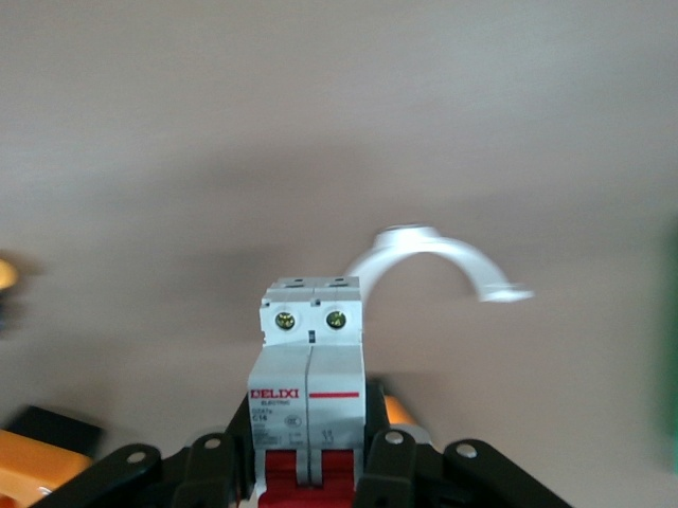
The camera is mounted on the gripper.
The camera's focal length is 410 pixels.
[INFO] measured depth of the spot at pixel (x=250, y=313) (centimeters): 33.9
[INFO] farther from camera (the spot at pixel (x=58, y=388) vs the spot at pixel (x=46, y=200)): spot at pixel (x=58, y=388)
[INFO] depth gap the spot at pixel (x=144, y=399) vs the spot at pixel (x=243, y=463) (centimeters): 24.6
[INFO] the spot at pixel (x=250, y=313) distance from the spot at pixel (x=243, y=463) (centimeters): 22.4
